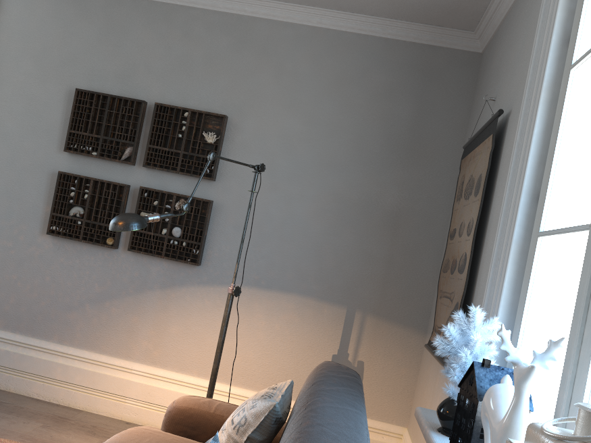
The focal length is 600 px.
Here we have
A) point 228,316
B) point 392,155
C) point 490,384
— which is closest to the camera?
point 490,384

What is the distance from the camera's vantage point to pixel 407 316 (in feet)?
11.8

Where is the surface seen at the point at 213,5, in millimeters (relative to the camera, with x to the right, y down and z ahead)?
(-526, -1375, 3820)

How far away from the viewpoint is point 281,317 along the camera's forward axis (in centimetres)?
367

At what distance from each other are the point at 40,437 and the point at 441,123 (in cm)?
288

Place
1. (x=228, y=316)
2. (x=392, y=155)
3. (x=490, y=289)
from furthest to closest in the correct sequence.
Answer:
(x=392, y=155) > (x=228, y=316) > (x=490, y=289)

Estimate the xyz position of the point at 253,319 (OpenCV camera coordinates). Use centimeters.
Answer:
(-26, 61, 368)

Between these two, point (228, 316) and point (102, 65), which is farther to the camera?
point (102, 65)

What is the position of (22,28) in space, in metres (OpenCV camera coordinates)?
(-1.82, -1.29, 3.95)

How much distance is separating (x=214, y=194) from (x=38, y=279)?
4.19 feet

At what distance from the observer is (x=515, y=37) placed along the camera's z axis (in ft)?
9.11

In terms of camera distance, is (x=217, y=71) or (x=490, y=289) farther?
(x=217, y=71)

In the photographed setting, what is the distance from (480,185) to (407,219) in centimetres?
100

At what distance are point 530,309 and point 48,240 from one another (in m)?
3.04

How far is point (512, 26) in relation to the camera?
2913 mm

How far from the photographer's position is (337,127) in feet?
12.2

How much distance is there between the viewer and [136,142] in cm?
377

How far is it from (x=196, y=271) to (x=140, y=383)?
77 centimetres

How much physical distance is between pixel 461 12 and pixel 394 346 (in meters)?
1.95

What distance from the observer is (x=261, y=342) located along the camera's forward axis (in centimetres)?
367

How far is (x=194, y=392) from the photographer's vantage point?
3658 millimetres

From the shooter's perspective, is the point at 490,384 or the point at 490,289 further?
the point at 490,289

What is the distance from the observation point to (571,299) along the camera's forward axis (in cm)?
158
